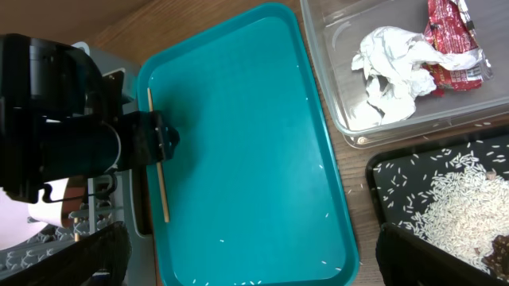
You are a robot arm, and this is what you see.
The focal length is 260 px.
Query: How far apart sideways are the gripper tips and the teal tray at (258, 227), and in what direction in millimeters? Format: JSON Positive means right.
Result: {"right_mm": 8}
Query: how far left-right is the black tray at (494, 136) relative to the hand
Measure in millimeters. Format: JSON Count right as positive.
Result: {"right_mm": 262}
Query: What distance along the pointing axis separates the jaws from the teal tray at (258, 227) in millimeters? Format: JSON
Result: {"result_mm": 213}
